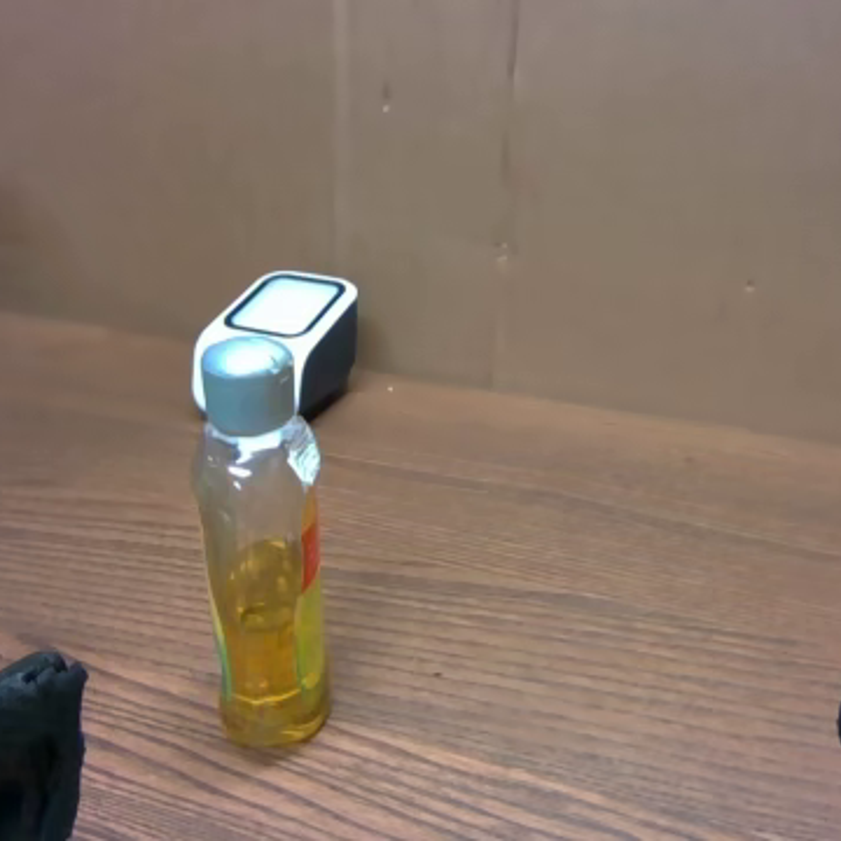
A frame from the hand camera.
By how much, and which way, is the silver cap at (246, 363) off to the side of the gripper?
Left: 8.0 cm
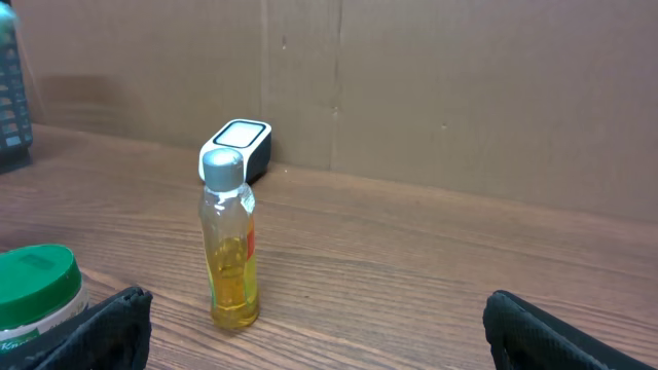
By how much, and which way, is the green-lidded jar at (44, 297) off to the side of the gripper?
Left: 19.5 cm
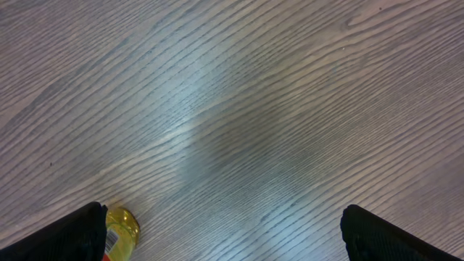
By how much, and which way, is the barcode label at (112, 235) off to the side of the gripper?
Left: 13.0 cm
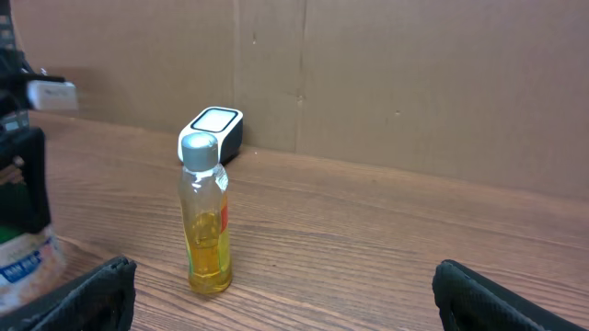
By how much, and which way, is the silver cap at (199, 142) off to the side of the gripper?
Left: 8.0 cm
